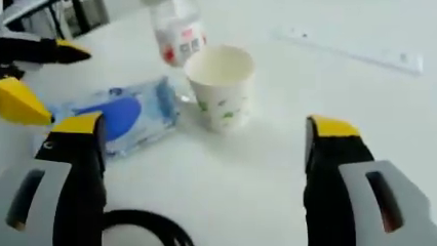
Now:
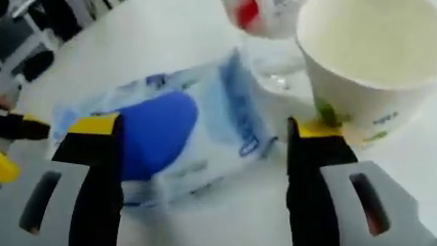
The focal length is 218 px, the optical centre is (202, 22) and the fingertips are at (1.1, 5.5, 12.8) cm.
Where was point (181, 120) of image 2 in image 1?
[131, 112]
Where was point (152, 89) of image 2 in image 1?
[113, 96]
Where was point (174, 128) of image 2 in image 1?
[127, 116]
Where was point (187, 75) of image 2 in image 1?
[135, 88]
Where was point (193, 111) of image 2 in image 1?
[138, 107]
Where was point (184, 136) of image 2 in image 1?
[133, 120]
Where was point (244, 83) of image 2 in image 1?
[168, 93]
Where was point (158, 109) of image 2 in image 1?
[117, 106]
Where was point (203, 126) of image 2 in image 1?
[144, 114]
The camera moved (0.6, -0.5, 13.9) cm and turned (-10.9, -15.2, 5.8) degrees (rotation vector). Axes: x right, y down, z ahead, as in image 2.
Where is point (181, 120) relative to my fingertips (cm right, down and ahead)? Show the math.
In image 1: (131, 112)
Lens distortion: too large to triangulate
Estimated depth ~ 15.1 cm
Right of the camera ~ -1.6 cm
Down from the camera ~ 7.3 cm
Offset = (right, down, depth) - fingertips = (-1.6, 7.3, 15.1) - (1.1, 5.5, 12.8) = (-2.7, 1.8, 2.3) cm
Between the fingers? no
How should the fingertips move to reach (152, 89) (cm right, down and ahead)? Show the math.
In image 1: (113, 96)
Lens distortion: too large to triangulate
Estimated depth ~ 19.6 cm
Right of the camera ~ -4.8 cm
Down from the camera ~ 6.4 cm
Offset = (right, down, depth) - fingertips = (-4.8, 6.4, 19.6) - (1.1, 5.5, 12.8) = (-5.9, 0.9, 6.8) cm
Between the fingers? no
